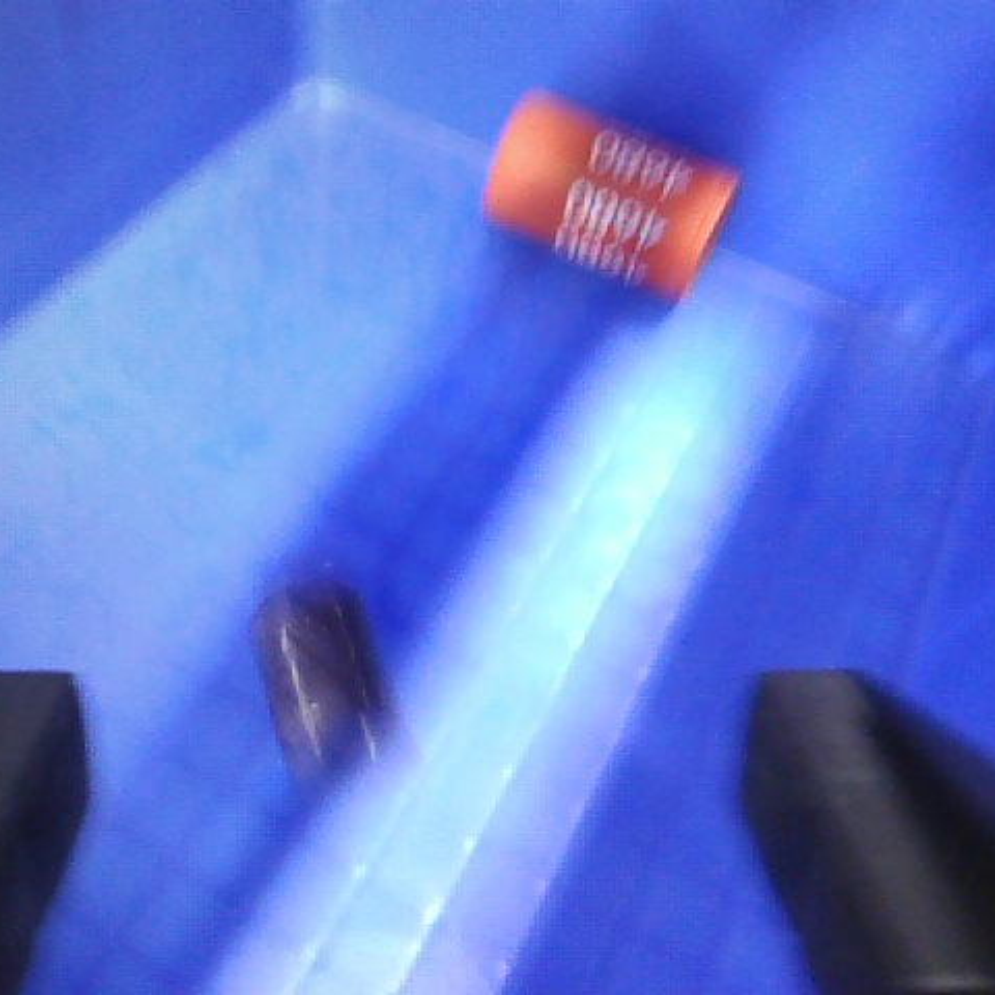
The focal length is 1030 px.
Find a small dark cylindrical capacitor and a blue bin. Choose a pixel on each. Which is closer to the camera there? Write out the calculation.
Small dark cylindrical capacitor: pixel (318, 676), depth ~ 29.0 cm
Blue bin: pixel (67, 415), depth ~ 34.5 cm
Compare the depths: 29.0 < 34.5
Answer: small dark cylindrical capacitor
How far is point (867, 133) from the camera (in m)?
0.352
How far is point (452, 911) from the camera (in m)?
0.268
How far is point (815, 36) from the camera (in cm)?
34.0
